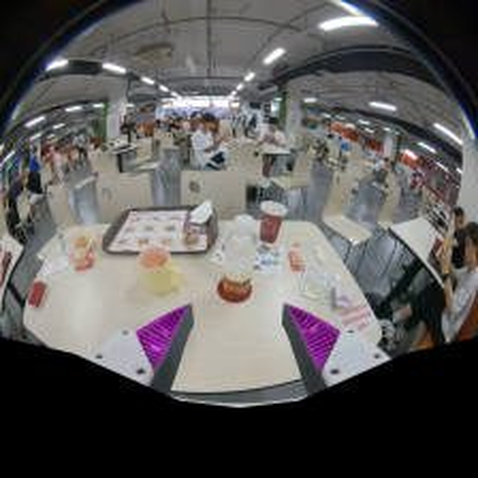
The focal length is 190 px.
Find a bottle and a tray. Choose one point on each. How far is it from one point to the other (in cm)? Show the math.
Bottle: at (242, 250), depth: about 36.2 cm
Tray: at (212, 227), depth: about 65.0 cm
Difference in the image plane: about 11.8 cm
Depth difference = 65.0 - 36.2 = 28.8 cm
Total distance = sqrt(difference in the image plane^2 + depth difference^2) = sqrt(11.8^2 + 28.8^2) = 31.1 cm
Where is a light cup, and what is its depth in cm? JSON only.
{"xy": [158, 274], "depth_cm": 39.7}
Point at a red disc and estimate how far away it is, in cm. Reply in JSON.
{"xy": [220, 291], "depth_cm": 46.3}
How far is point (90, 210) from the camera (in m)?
2.265
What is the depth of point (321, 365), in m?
0.068
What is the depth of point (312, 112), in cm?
591.2
